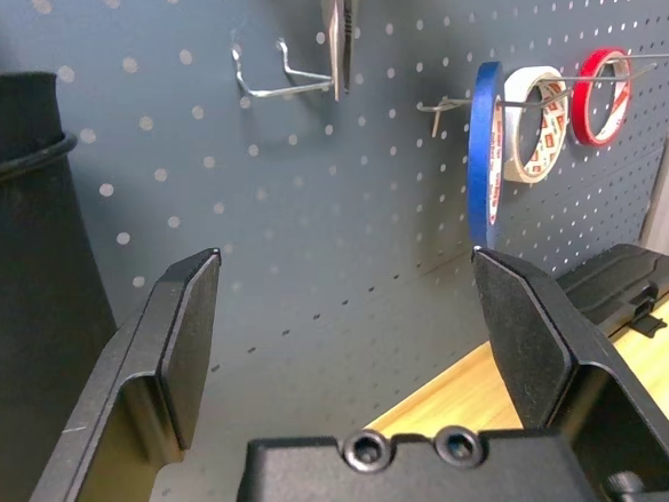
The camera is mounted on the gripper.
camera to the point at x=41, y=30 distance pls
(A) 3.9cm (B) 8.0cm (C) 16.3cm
C
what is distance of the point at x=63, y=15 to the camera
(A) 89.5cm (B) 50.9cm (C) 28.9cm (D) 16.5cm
D
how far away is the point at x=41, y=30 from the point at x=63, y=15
1.0cm
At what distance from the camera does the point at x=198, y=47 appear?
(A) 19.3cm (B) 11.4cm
A
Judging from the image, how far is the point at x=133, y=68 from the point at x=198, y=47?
2.9cm
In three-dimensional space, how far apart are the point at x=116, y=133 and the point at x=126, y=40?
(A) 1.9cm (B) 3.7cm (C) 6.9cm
B
